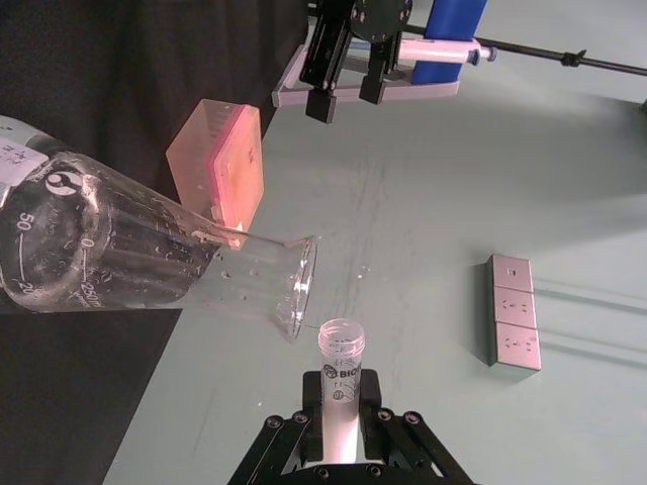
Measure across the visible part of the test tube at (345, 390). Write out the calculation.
Physical size ≈ 1.4 cm
Opposite edges: (321, 390), (359, 390)
Size in the image = 359 - 321 = 38 px
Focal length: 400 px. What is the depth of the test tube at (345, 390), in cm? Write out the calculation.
Depth = focal length * physical size / size in the image = 400 * 1.4 / 38 = 14.7 cm
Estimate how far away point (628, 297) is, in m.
0.885
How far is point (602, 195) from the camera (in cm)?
105.5
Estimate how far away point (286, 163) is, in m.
1.033
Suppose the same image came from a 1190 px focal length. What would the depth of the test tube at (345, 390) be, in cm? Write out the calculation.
Depth = focal length * physical size / size in the image = 1190 * 1.4 / 38 = 43.8 cm
